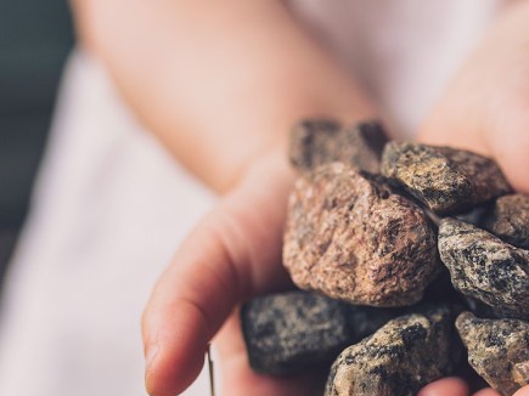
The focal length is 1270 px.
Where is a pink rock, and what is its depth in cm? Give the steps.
Pixel: (358, 239)
Edge pixels: (291, 198), (428, 282)
Size in pixels = sqrt((428 - 291)**2 + (282 - 198)**2) = 161 px
True size ~ 4.3 cm
Distance from the camera = focal length * true size / size in pixels = 1270 * 4.3 / 161 = 33.9 cm
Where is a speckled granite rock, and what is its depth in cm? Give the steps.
Pixel: (303, 329)
Edge pixels: (243, 338), (397, 312)
Size in pixels = sqrt((397 - 243)**2 + (338 - 312)**2) = 156 px
True size ~ 4.3 cm
Distance from the camera = focal length * true size / size in pixels = 1270 * 4.3 / 156 = 35.0 cm
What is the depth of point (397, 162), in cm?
34.5
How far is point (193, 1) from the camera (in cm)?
44.2
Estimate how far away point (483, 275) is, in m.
0.32
